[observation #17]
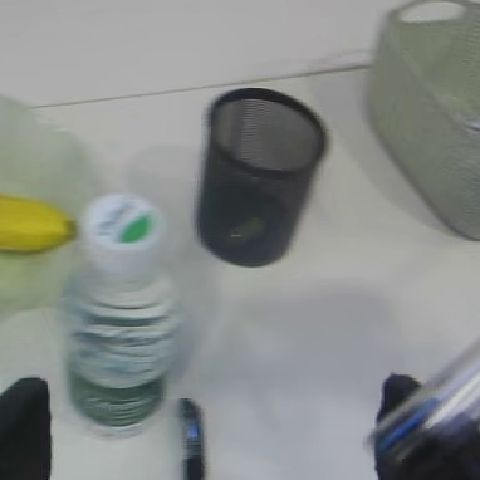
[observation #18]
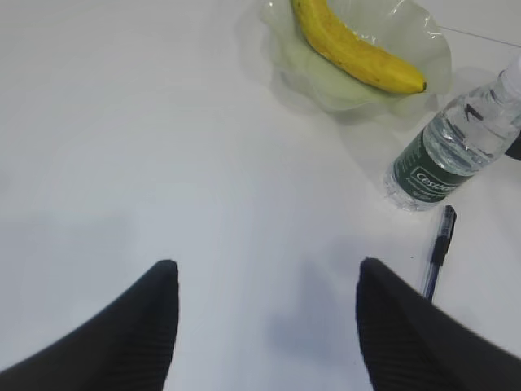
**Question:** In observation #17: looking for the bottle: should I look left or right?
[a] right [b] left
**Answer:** [b]

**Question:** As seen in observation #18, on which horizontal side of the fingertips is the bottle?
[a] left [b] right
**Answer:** [b]

